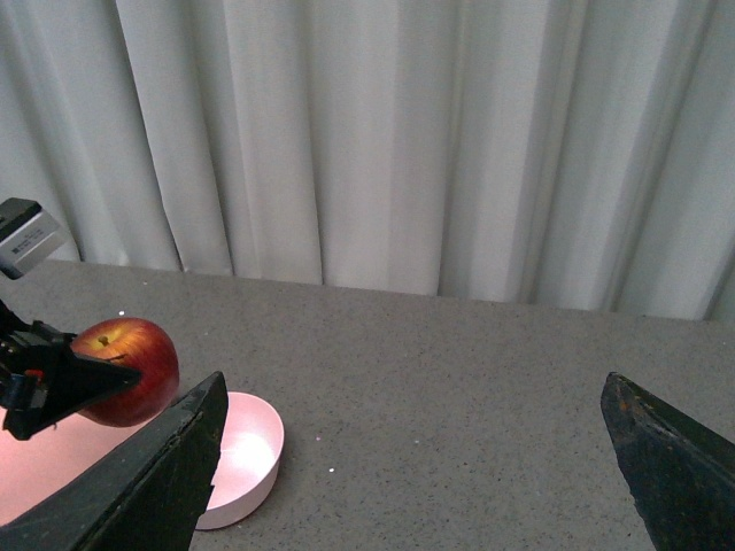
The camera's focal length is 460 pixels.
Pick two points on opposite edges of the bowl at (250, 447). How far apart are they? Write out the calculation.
True size ≈ 10.8 cm
Edge pixels: (230, 524), (260, 398)
Size in pixels = √((260 − 230)² + (524 − 398)²) = 130 px
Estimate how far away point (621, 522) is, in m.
0.375
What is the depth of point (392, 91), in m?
0.539
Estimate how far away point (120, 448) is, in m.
0.074
